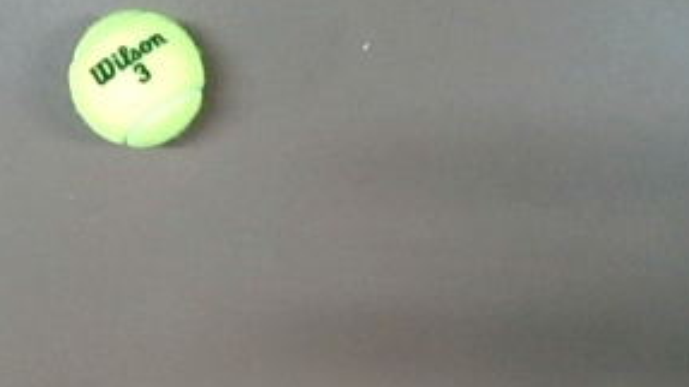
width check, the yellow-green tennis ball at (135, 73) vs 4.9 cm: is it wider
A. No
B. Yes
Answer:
B.
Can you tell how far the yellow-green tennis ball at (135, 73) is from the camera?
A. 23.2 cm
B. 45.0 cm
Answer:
B.
